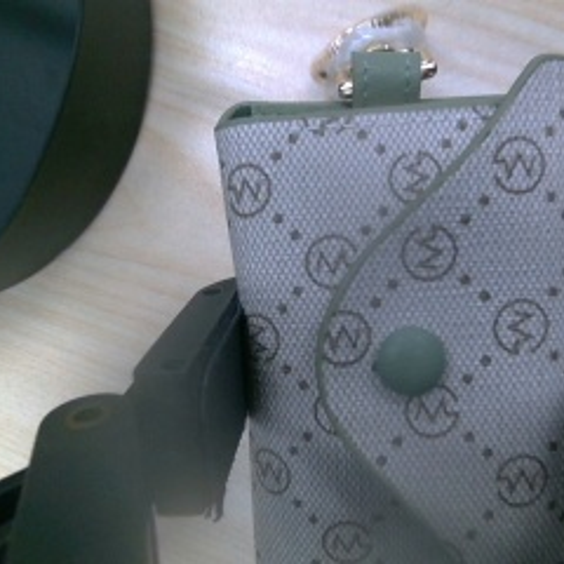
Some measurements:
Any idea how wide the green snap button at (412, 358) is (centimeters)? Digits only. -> 1.1
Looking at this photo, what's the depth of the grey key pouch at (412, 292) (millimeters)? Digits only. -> 78
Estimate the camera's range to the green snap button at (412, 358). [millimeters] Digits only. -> 78
